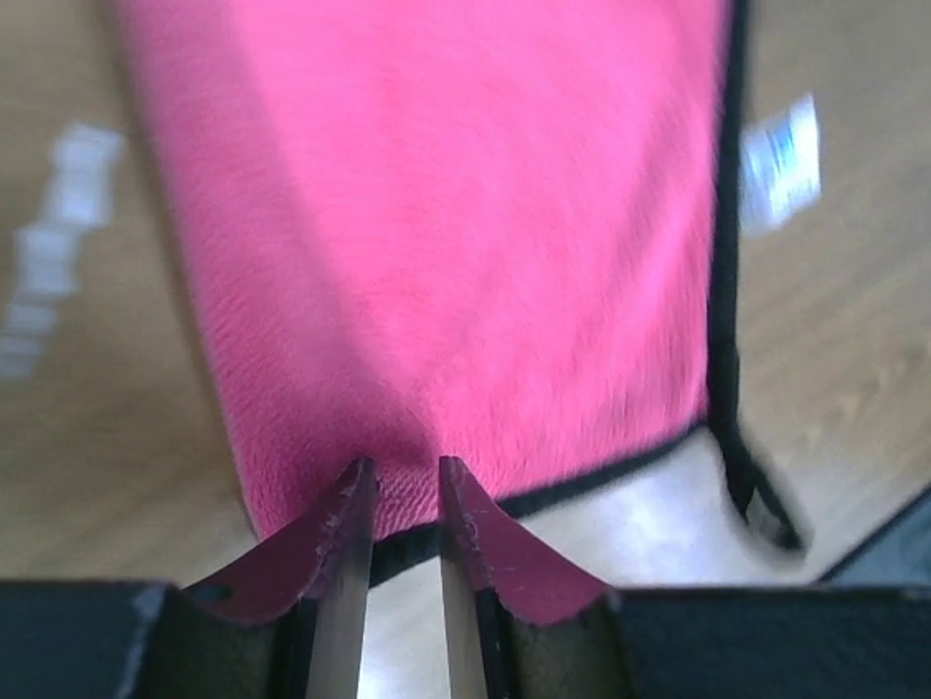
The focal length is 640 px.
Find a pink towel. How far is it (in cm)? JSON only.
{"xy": [444, 200], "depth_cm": 14.3}
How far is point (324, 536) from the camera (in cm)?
9.5
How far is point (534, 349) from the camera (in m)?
0.164
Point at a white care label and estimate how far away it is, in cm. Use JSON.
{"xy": [783, 144], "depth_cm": 18.6}
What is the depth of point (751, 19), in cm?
16.9
